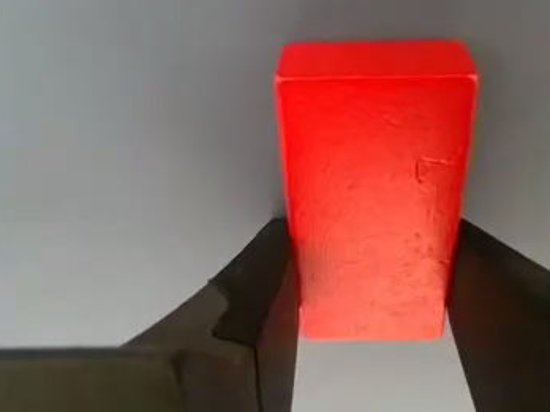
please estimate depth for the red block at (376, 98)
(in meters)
Around 0.079 m.
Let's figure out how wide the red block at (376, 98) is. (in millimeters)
Around 30 mm.
